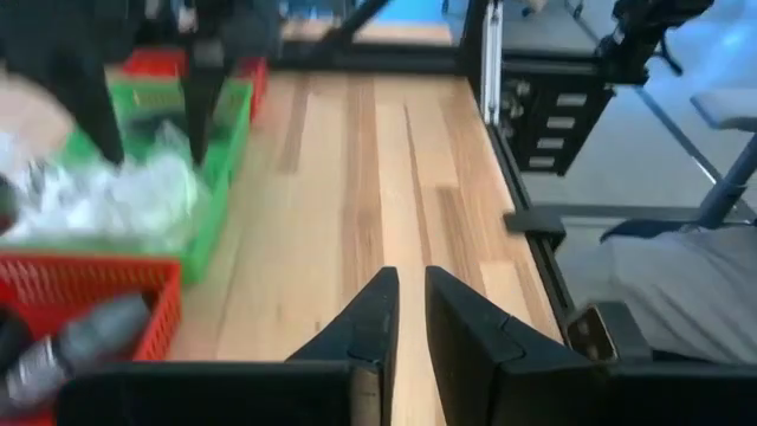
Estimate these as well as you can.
After the wrist spins the camera 180 degrees about its viewing axis, where does the green basket at (140, 95) appear, right or left?
Answer: right
If a pan meant to centre the green basket at (140, 95) went the right way but far too far, which edge of the view would the green basket at (140, 95) drift toward, left or right?
Answer: right
